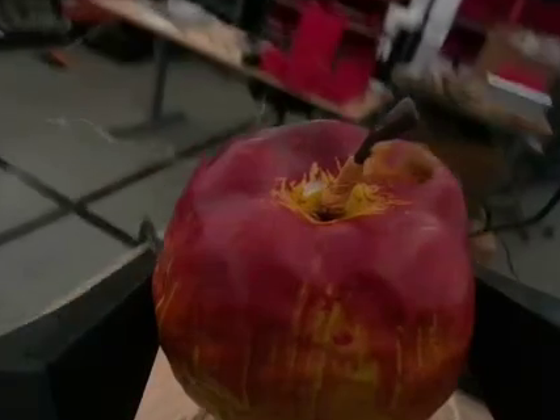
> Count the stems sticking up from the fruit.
There is one stem.
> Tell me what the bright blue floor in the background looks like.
The floor is gray rather than bright blue, and it has dark lines across it.
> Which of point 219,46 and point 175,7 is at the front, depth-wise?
Point 219,46 is nearer the lens.
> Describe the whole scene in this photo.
A red fruit with yellow streaks, which looks like an apple and may be artificial, fills the foreground between dark gripper parts. Behind it is a blurry indoor space with a gray floor crossed by dark lines. Tables holding assorted items, including something bright red, stand in the background.
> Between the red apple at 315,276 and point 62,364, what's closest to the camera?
Point 62,364, by the look of it.
